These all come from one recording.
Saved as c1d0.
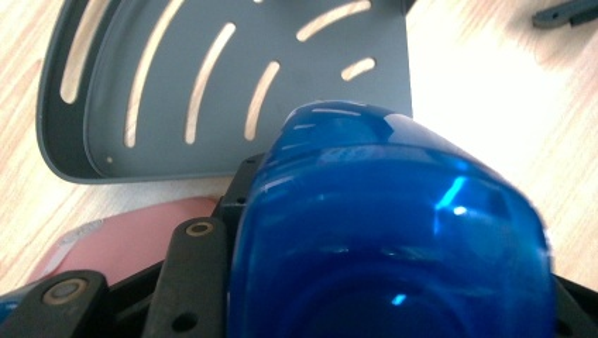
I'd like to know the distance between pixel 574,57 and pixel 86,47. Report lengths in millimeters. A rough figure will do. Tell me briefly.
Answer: Best guess: 329 millimetres.
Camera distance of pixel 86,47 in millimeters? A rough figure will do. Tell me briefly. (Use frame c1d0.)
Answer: The camera is 194 millimetres from pixel 86,47.
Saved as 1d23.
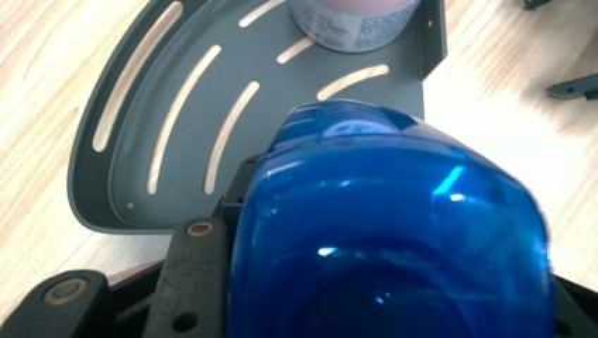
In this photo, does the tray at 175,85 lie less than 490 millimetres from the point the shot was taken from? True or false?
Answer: true
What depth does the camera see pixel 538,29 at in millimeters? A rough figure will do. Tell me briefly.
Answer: About 224 millimetres.
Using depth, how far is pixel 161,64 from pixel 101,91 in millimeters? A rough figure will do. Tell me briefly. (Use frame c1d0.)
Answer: 44 millimetres
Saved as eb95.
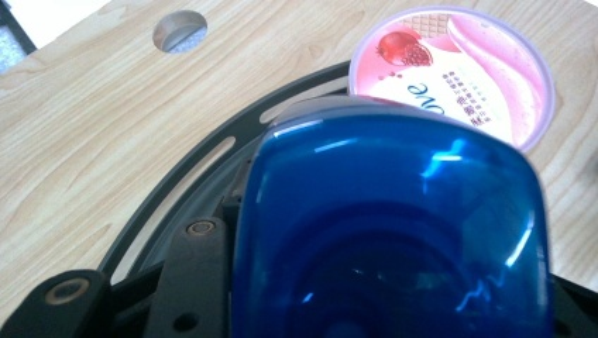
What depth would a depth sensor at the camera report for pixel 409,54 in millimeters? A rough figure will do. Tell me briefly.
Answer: Its depth is about 157 millimetres.
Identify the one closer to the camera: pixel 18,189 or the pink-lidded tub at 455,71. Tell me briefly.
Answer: The closer one is the pink-lidded tub at 455,71.
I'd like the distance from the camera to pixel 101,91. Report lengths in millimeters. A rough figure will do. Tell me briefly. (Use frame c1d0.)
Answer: I'd say 205 millimetres.
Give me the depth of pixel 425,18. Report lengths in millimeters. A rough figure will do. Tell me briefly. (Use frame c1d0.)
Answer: Somewhere near 211 millimetres.
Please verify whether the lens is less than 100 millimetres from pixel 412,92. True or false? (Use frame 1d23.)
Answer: false
